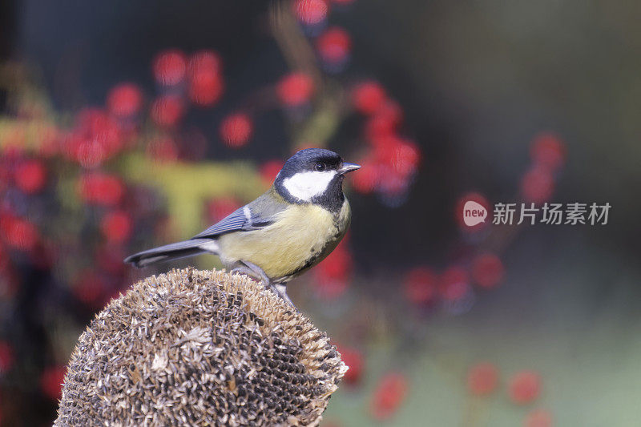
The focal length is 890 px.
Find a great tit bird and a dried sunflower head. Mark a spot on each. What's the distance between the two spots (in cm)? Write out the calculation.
Great tit bird: pixel (277, 223), depth ~ 51.9 cm
Dried sunflower head: pixel (199, 357), depth ~ 41.5 cm
Offset in the image plane ~ 6.9 cm
Depth offset = 51.9 - 41.5 = 10.4 cm
Total distance = sqrt(offset in the image plane**2 + depth offset**2) = sqrt(6.9**2 + 10.4**2) = 12.5 cm
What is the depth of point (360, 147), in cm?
63.0
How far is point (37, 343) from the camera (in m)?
0.627
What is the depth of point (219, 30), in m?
0.621
